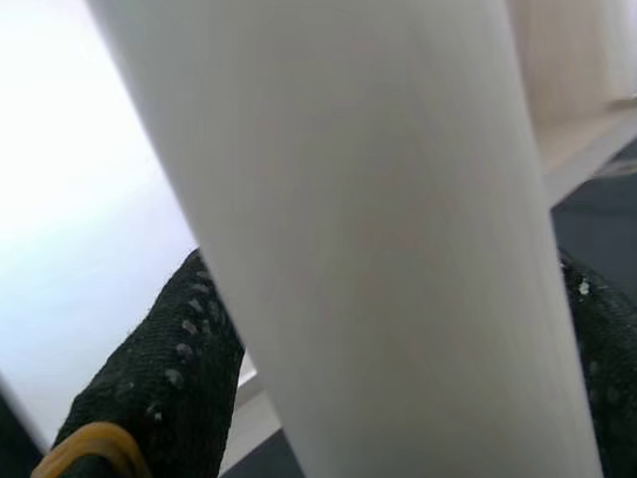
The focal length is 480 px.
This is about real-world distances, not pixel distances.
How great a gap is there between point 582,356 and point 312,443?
0.125 ft

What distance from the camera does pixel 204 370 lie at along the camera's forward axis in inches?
2.50

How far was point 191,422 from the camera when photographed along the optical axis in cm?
6.1

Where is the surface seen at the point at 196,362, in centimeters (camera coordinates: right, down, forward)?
(-1.6, 1.6, 6.3)

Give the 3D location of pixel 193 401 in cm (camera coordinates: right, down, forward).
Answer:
(-1.6, 2.1, 6.2)

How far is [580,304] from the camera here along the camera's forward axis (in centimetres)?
6.6

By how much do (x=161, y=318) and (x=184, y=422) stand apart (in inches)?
0.56

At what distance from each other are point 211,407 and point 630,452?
0.175 ft

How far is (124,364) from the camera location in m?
0.06

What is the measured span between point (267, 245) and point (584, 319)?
0.151 ft

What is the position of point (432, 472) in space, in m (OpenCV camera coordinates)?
(0.013, 0.027, 0.055)

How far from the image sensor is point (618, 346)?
6.2 centimetres

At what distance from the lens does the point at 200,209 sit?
0.05 meters

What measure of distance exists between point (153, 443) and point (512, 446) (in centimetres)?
4.1

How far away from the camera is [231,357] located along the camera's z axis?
69 mm

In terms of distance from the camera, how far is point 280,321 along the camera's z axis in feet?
0.18

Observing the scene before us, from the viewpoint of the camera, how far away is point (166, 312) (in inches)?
2.64
